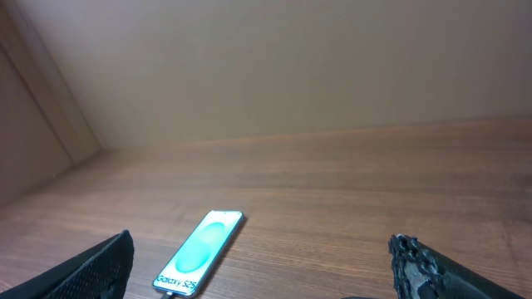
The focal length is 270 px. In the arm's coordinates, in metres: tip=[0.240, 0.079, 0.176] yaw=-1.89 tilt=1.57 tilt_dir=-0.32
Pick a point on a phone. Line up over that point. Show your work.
Phone: pixel (184, 274)
Going straight down, the gripper lands: below the picture
Offset right in the picture ≈ -0.149 m
Offset up in the picture ≈ 0.167 m
Picture right, in the arm's axes = (cos(yaw), sin(yaw)) = (cos(-1.89), sin(-1.89)) = (-0.314, -0.949)
Picture up, in the arm's axes = (-sin(yaw), cos(yaw)) = (0.949, -0.314)
Move = offset right × picture right + offset up × picture up = -0.149 × (-0.314, -0.949) + 0.167 × (0.949, -0.314) = (0.205, 0.089) m
Target = tip + move = (0.240, 0.079) + (0.205, 0.089) = (0.445, 0.168) m
Distance to move = √(0.205² + 0.089²) = 0.223 m
Lined up already (within 0.02 m)? 0.223 ≥ 0.02, so no
